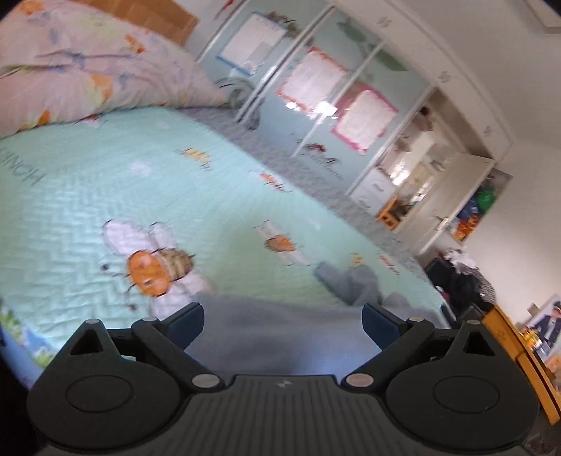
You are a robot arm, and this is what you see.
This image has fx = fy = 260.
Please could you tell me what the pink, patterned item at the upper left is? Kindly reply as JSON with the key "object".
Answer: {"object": "bedding"}
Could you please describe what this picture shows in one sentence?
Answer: A tilted view of a bedroom shows a bed with a floral cover and some grey fabric lying on it, with shelves and a cupboard in the background and two black gripper fingers at the bottom.
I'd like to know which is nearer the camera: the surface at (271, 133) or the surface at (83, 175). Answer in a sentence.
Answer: When the surface at (271, 133) and the surface at (83, 175) are compared by distance to the camera, the closer is the surface at (83, 175).
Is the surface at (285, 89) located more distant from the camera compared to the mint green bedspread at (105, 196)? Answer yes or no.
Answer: Yes
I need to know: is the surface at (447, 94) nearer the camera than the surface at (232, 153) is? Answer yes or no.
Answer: No
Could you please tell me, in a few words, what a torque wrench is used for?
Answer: Tightening bolts to a set torque.
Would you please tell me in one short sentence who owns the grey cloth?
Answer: I'm afraid I can't tell who owns it from the photo.
